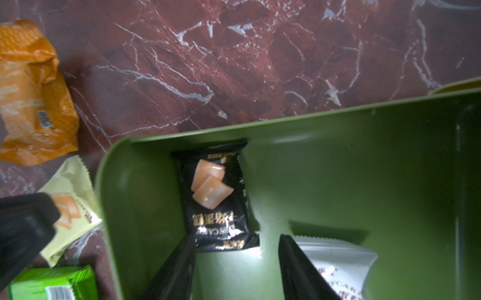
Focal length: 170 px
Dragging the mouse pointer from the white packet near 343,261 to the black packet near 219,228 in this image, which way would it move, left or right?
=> left
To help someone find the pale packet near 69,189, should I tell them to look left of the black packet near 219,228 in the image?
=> yes
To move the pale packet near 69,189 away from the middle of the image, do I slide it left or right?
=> left
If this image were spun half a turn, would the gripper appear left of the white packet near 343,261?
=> no
